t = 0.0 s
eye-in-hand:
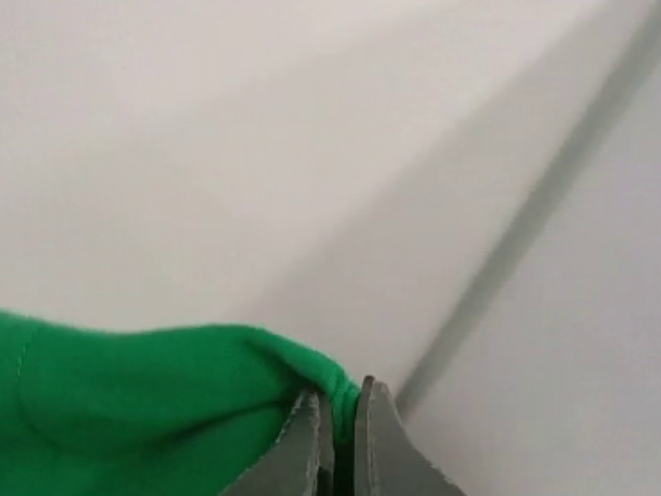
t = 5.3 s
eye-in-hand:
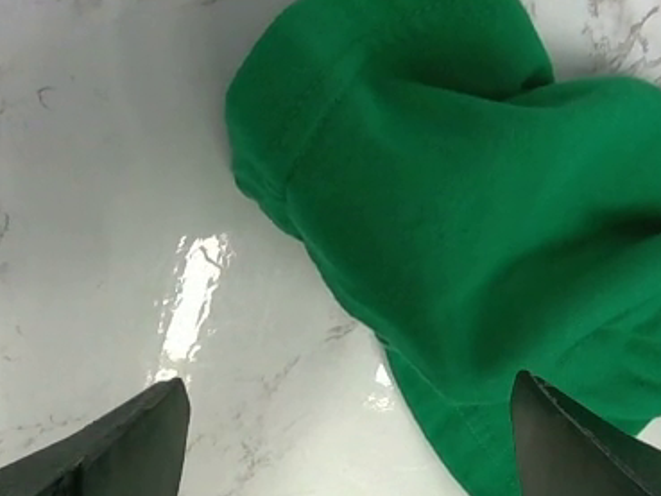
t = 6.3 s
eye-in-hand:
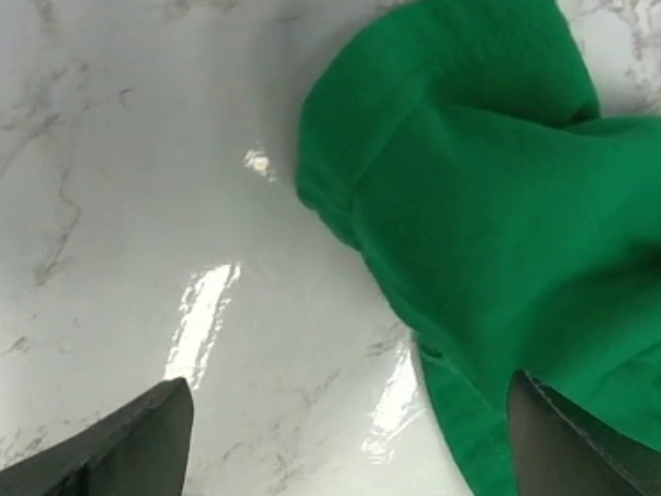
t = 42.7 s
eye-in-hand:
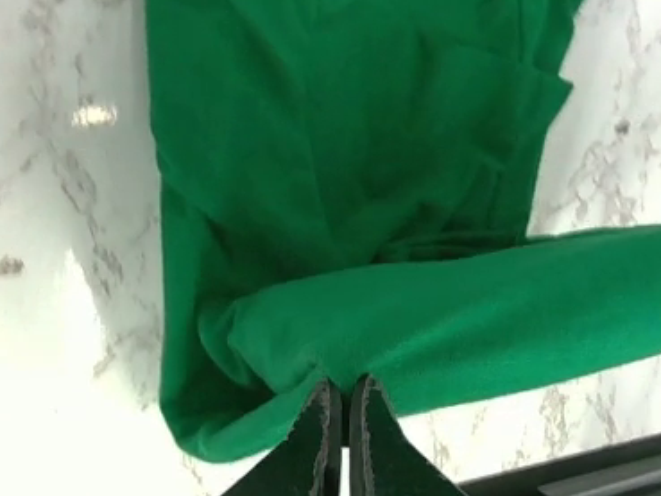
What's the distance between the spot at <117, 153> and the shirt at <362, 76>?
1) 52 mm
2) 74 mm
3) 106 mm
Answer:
3) 106 mm
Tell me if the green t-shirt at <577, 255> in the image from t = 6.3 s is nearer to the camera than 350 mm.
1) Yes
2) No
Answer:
1) Yes
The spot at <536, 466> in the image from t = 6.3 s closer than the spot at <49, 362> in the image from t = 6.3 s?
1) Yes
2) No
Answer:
1) Yes
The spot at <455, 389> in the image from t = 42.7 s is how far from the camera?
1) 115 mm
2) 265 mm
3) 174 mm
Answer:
3) 174 mm
